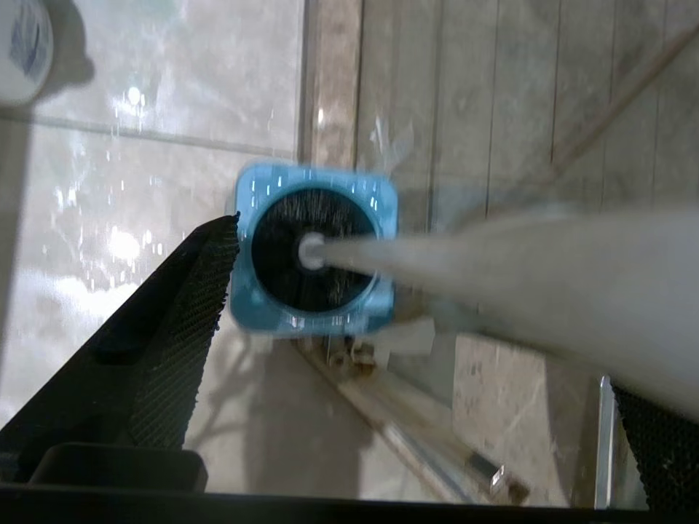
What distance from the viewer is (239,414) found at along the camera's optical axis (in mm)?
443

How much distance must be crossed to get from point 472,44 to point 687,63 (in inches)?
13.33

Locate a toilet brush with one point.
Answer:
[550,283]

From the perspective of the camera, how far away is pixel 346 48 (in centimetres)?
42.3

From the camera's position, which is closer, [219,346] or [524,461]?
[524,461]

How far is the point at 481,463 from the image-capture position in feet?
0.747

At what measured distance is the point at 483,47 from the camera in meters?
0.501

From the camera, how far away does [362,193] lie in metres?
0.294

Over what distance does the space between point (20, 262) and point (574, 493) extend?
1.382 ft

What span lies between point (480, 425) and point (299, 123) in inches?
13.45

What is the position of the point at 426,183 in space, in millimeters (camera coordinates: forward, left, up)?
(482, -79, 81)

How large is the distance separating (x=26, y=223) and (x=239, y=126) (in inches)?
7.66

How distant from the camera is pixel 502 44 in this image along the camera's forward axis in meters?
0.508

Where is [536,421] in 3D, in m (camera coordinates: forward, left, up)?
(0.179, -0.073, -0.062)

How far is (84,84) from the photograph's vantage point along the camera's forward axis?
39.9 cm

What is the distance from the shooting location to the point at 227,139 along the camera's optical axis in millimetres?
437

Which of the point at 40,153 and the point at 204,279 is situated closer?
the point at 204,279

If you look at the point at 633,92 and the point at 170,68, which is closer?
the point at 170,68
